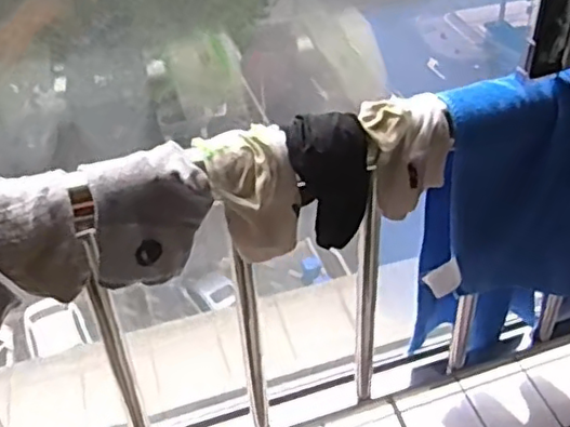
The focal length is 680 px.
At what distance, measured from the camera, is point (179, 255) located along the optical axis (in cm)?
55.8

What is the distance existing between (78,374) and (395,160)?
24.49 inches

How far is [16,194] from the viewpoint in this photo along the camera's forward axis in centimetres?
51.0

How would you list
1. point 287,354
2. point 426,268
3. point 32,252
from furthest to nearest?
point 287,354, point 426,268, point 32,252

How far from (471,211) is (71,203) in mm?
367

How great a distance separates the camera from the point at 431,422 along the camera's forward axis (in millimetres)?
919

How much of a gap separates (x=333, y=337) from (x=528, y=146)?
579 millimetres

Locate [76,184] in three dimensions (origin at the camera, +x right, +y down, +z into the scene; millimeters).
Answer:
(-156, -22, 524)

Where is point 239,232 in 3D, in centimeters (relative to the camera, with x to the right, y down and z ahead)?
(-3.6, 1.6, 56.5)

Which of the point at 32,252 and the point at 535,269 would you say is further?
the point at 535,269

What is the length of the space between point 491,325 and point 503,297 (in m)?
0.05

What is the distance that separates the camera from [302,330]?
1.12m

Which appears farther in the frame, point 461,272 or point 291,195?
point 461,272

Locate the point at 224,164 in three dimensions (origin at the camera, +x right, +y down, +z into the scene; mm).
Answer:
(-47, -38, 538)

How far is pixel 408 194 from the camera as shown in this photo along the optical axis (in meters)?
0.58

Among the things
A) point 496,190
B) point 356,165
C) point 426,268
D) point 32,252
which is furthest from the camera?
point 426,268

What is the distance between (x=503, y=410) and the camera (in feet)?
3.04

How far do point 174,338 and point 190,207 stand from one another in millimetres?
565

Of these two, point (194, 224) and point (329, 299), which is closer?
point (194, 224)

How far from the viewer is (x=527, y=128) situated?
1.973ft

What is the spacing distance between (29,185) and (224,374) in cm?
56.4

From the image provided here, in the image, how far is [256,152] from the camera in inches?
21.22

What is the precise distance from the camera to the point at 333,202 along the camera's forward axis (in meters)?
0.58
